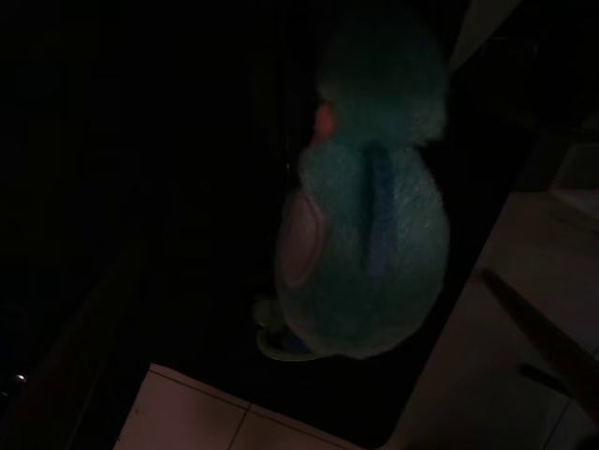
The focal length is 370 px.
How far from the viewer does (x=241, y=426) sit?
79.0 centimetres
